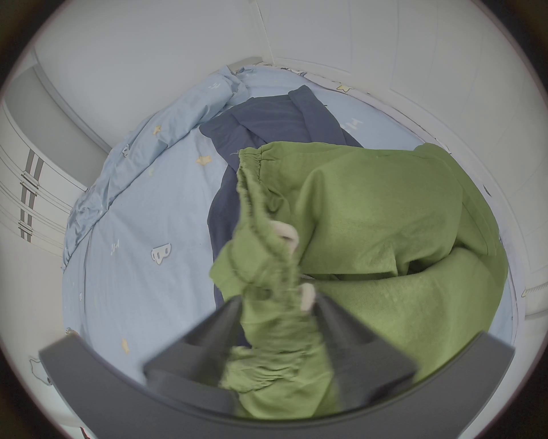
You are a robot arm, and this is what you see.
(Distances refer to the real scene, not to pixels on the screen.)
The spot at (215, 239) lies at a distance from the spot at (312, 120) of about 26.3cm.
The range offset of the spot at (187, 142) beyond the spot at (190, 288) is 16.1cm.
From the viewpoint of this photo, the spot at (275, 180) is 18.3cm away.
From the look of it, the spot at (215, 239) is 18.8cm from the camera.
Measured from the camera, the spot at (200, 178) is 25.8cm away.
The straight-line distance between the spot at (200, 178) and the spot at (275, 180) is 16.3cm.
